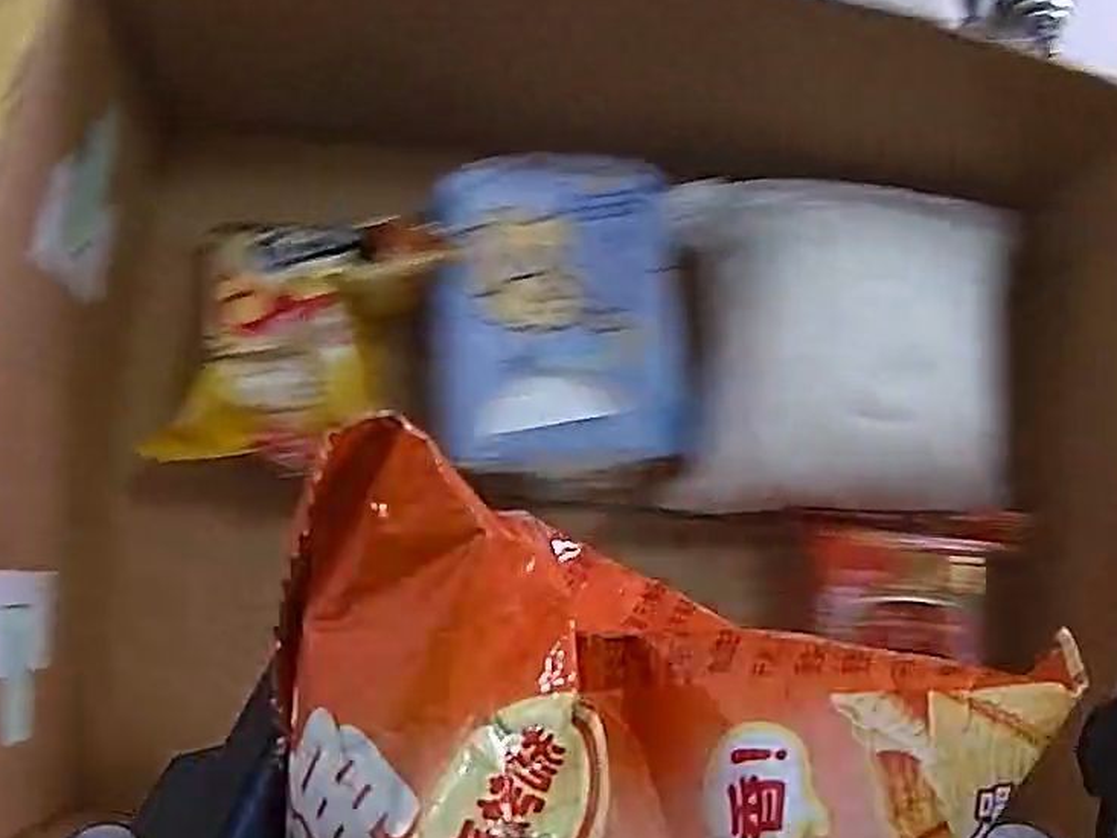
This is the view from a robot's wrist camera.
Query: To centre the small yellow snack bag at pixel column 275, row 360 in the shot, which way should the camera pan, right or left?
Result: Left.
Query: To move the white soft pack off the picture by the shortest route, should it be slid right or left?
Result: Right.
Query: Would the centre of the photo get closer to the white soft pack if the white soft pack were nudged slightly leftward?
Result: Yes.
